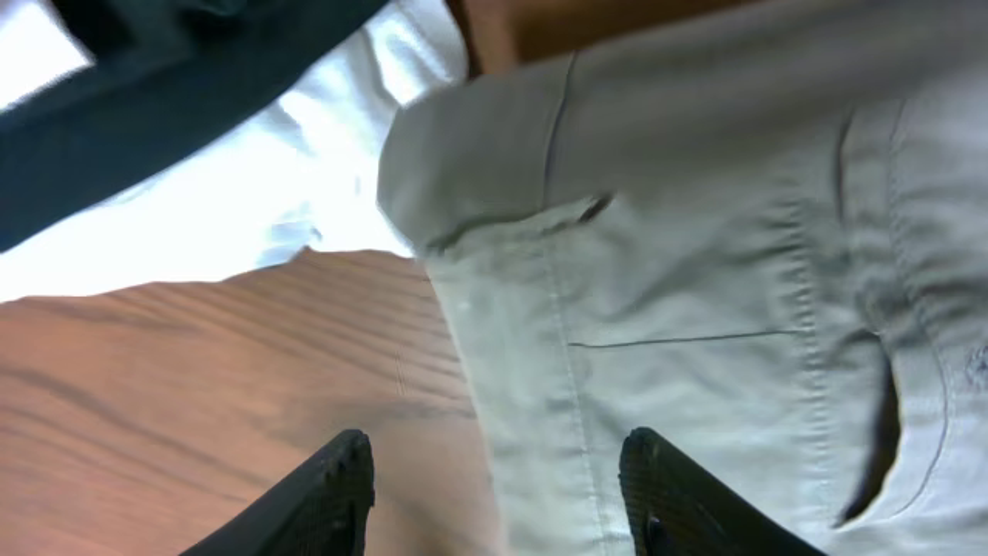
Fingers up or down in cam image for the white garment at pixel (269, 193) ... up
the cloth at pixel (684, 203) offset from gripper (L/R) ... right: 5.7 centimetres
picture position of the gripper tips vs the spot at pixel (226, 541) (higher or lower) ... higher
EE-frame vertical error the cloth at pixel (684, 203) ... up: 2.6 centimetres
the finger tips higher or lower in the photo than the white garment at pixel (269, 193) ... lower
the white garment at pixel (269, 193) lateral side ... left
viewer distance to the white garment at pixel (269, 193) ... 14.4 centimetres
